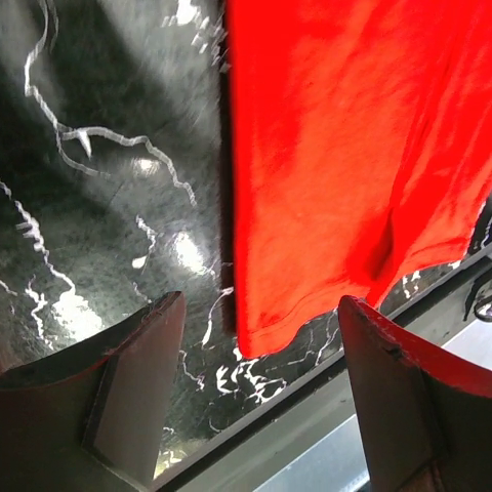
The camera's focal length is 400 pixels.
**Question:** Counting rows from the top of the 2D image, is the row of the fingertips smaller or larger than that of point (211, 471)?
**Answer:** smaller

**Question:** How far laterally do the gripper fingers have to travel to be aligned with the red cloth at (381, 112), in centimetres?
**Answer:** 5.6 to the right

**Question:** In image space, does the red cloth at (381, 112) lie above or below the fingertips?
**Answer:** above

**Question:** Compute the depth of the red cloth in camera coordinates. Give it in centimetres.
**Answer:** 19.0

